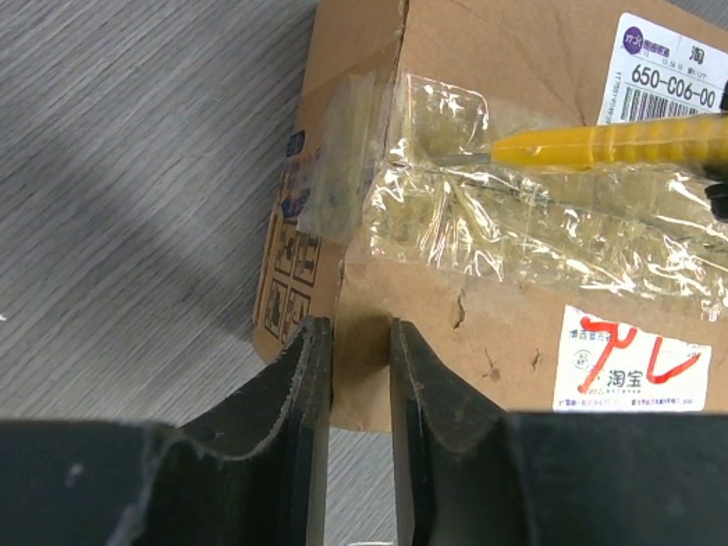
What is the range offset of the point at [109, 258] behind the point at [521, 146]? Round it. Tell me briefly.
Answer:
9 cm more distance.
How far away from the viewer does the point at [597, 238] sit? Round it. Answer in a sentence.
Answer:
That's 17 cm.
In this picture, how far from the camera is the point at [400, 18]? Round it. Answer in a sentence.
Answer:
I'd estimate 14 cm.
I'm trying to figure out if the point at [302, 410] or the point at [266, 245] is closer to the camera. Which? Tell me briefly.
Answer:
The point at [302, 410], it seems.
